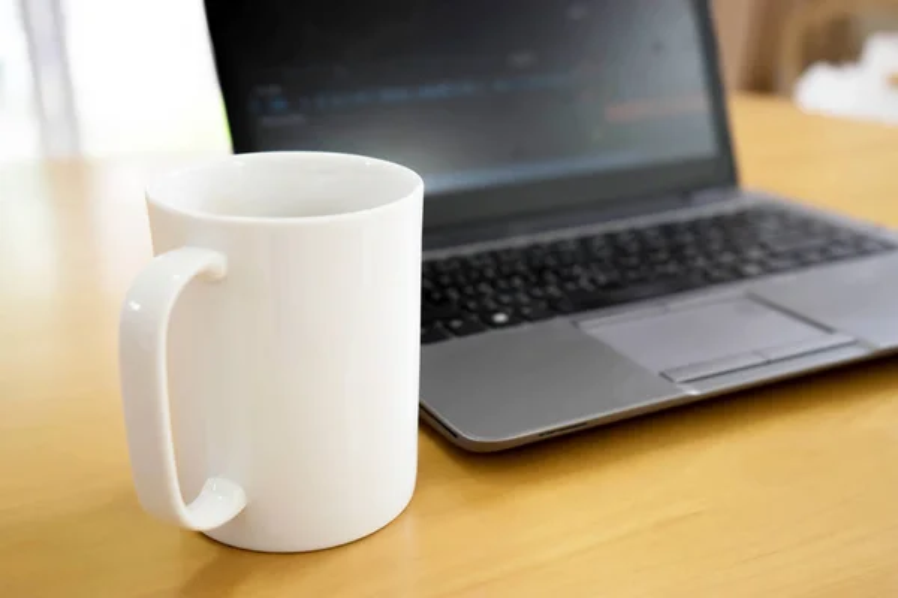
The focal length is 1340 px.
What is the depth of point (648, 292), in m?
0.59
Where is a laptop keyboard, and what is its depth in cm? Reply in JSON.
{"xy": [623, 269], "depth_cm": 61.7}
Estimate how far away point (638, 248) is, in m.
0.65
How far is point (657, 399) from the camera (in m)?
0.49
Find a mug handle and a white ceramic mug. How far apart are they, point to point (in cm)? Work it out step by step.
Mug handle: pixel (154, 390), depth: about 37.3 cm
White ceramic mug: pixel (276, 350), depth: about 39.4 cm
Difference across the image: about 3.3 cm
Depth difference = 39.4 - 37.3 = 2.1 cm
Straight-line distance = sqrt(difference across the image^2 + depth difference^2) = sqrt(3.3^2 + 2.1^2) = 3.9 cm
